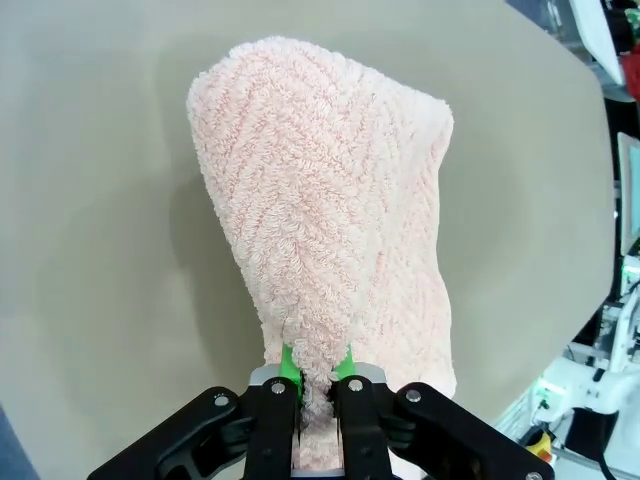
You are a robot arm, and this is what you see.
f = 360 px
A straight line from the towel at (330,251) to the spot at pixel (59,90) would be 18.2 centimeters long.
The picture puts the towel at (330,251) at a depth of 12.3 centimeters.
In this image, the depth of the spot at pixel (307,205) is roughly 12.1 centimeters.
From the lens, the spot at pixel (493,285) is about 39.1 centimeters away.
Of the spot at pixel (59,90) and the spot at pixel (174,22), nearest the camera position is the spot at pixel (59,90).
